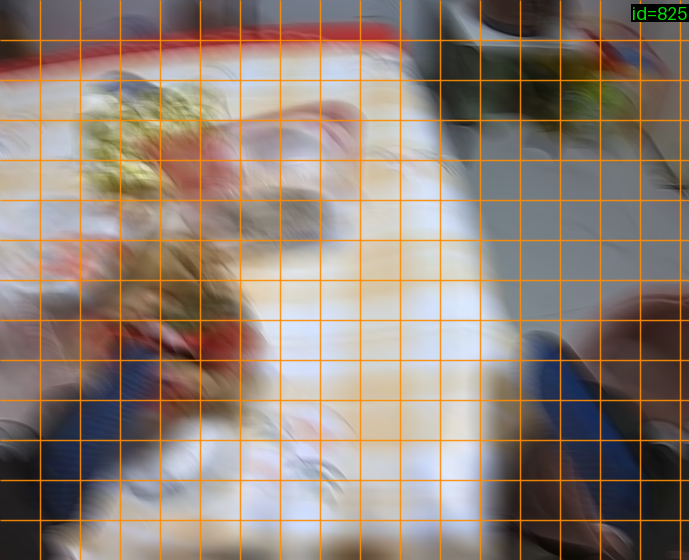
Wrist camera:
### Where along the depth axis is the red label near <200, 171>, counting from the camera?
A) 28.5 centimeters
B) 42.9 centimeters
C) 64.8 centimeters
A

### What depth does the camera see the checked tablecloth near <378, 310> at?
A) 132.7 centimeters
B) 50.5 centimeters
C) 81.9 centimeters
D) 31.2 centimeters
D

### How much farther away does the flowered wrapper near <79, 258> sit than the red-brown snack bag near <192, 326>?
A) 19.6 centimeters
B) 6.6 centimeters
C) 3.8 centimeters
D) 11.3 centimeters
C

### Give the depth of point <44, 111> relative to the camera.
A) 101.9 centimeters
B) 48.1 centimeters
B

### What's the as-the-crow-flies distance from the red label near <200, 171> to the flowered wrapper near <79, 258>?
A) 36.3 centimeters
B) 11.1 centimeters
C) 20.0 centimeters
B

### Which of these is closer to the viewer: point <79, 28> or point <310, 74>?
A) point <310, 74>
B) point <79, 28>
A

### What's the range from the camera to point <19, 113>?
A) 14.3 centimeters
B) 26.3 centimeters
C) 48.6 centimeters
C

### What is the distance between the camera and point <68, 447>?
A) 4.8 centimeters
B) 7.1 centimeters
B

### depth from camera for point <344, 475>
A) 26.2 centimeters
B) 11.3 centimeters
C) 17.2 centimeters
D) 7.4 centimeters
A

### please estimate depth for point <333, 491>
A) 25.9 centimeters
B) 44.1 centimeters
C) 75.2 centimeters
A

